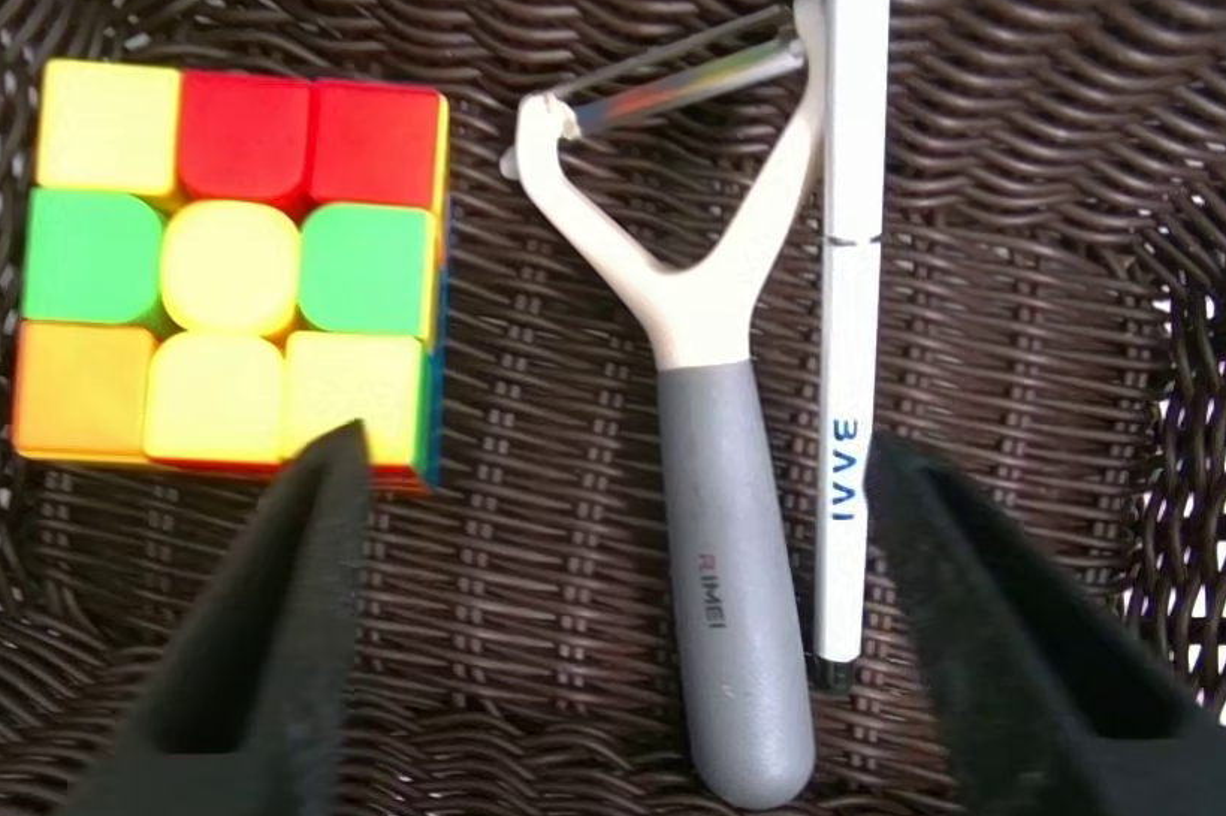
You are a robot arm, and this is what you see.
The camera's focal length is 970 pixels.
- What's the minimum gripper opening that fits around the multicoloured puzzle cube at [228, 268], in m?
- 0.058 metres
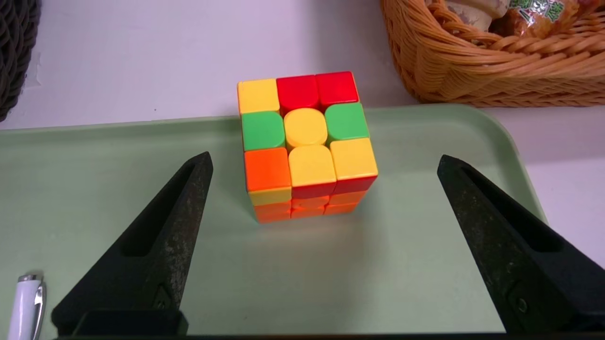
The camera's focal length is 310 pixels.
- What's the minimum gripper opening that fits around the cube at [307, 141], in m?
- 0.019 metres
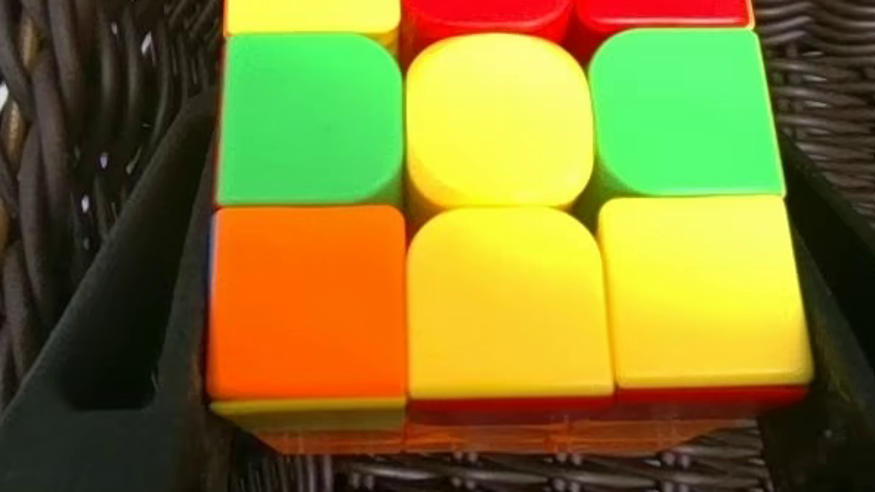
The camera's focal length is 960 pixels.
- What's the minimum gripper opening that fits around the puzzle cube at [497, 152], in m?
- 0.019 metres
